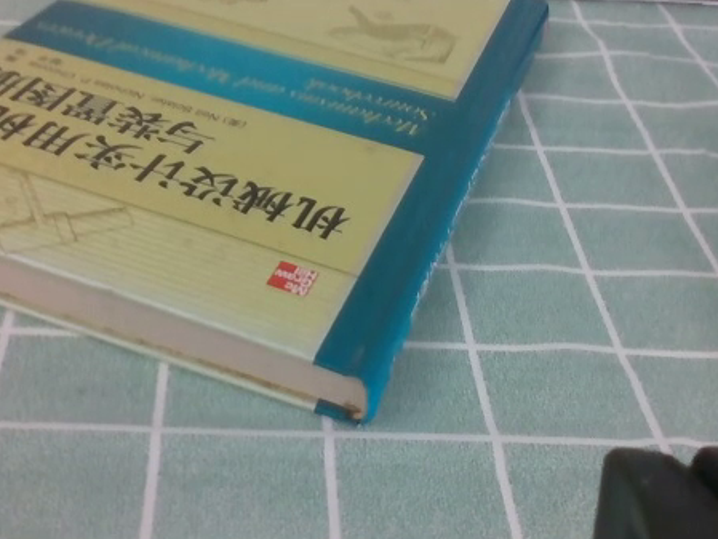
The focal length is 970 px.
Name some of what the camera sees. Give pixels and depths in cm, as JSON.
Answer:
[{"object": "yellow-and-teal book", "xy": [189, 144], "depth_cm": 34.2}]

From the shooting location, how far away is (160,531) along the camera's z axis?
0.246 meters

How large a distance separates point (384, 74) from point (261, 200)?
4.05 inches

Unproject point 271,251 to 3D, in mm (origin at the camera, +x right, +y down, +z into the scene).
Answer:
(-28, -6, 303)

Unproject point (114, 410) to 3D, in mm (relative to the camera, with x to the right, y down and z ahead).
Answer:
(-71, 41, 275)

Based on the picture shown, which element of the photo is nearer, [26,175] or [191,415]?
[191,415]

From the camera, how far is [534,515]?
264mm

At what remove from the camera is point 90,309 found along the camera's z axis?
29.0 centimetres

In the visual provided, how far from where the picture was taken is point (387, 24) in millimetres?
432

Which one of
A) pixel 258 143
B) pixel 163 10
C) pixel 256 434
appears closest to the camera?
pixel 256 434

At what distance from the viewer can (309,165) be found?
13.45 inches

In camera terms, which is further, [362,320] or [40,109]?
[40,109]

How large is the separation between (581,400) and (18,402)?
168 mm

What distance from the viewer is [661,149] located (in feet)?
1.371

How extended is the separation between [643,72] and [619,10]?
68mm

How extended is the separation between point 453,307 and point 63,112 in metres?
0.156

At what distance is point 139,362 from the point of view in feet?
0.953

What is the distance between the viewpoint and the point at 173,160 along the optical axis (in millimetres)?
334
